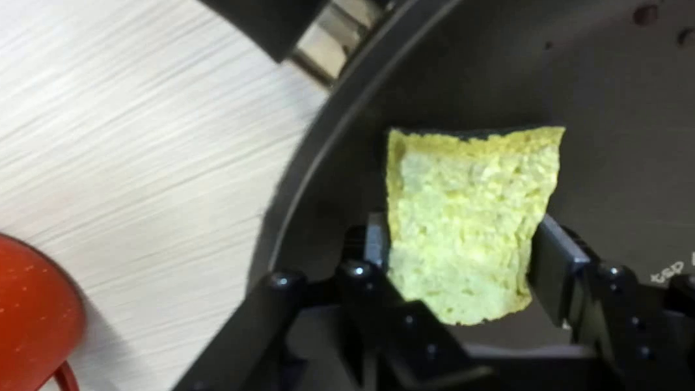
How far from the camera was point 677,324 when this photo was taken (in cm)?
11.3

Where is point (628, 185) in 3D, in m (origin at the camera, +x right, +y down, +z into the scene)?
(0.093, -0.003, 0.155)

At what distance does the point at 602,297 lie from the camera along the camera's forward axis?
0.106 meters

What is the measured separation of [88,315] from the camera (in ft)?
0.795

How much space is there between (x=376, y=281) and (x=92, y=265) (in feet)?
0.531

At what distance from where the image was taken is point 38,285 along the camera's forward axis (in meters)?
0.217

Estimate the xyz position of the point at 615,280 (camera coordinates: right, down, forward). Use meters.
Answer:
(0.067, 0.021, 0.118)

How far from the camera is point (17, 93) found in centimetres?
18.7

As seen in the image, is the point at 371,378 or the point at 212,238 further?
the point at 212,238

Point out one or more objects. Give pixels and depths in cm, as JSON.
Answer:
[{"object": "yellow-green sponge", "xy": [472, 207], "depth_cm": 13.9}, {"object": "black pan", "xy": [632, 168], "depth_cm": 15.1}]

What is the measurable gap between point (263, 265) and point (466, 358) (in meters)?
0.060

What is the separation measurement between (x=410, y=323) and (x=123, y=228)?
0.512ft

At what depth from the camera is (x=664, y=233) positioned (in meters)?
0.161

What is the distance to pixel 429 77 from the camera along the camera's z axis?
0.144m

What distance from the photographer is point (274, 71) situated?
0.162 m

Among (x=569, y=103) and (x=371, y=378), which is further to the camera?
(x=569, y=103)

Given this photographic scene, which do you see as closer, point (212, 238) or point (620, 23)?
point (620, 23)

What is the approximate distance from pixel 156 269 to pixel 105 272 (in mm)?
27
